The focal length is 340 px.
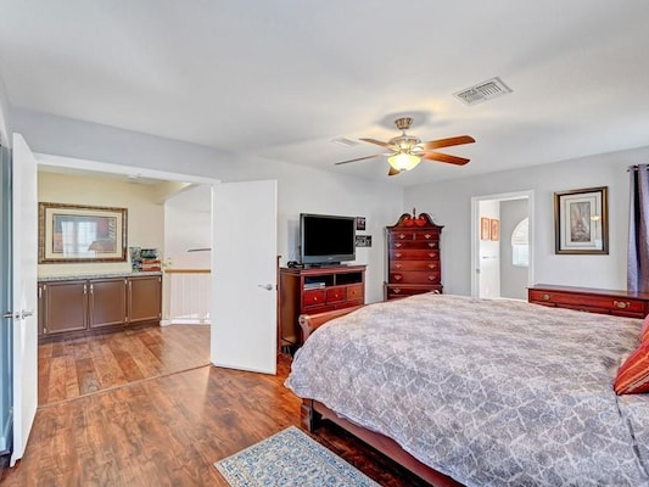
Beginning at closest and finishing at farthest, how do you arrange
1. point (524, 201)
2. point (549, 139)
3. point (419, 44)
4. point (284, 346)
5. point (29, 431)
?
point (419, 44) < point (29, 431) < point (549, 139) < point (284, 346) < point (524, 201)

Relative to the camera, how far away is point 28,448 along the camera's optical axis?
2112 mm

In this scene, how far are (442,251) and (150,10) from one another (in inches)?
195

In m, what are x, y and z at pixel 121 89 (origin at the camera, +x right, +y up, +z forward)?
(-1.41, 1.06, 2.32)

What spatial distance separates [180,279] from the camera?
5.54 metres

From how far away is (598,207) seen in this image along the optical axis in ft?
13.4

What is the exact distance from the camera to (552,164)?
4414 millimetres

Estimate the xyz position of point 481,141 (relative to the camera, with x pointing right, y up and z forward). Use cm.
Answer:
(160, 104, 353)

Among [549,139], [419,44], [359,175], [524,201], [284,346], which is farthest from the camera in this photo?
[524,201]

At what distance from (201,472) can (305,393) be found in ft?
2.43

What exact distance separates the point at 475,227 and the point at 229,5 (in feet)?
15.0

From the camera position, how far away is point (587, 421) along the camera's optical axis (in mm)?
1250

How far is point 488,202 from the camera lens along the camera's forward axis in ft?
18.9

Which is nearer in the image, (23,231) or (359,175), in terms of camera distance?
(23,231)

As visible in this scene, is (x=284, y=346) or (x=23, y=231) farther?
(x=284, y=346)

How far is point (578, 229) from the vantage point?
4231 millimetres

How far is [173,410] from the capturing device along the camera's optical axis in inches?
104

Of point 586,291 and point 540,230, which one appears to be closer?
point 586,291

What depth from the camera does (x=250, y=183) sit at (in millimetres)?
3560

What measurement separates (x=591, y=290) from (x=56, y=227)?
696cm

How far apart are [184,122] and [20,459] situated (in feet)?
8.58

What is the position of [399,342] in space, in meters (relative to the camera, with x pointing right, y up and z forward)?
(0.43, -0.57, 1.96)

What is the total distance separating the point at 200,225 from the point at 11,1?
489cm
